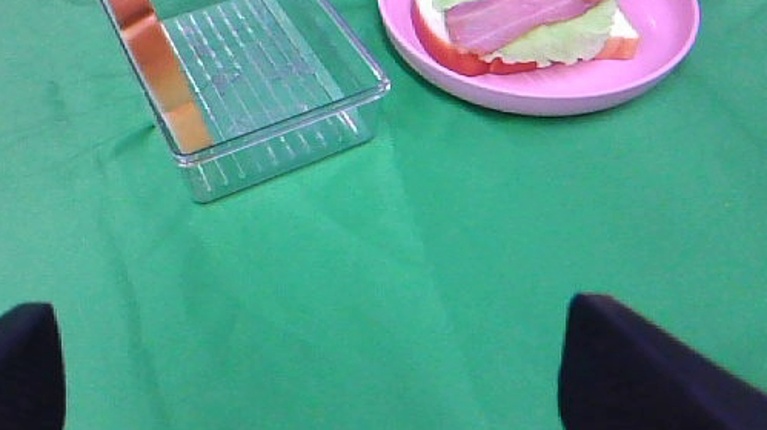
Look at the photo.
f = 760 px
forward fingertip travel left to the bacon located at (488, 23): 0.39 meters.
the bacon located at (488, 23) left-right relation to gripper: Right.
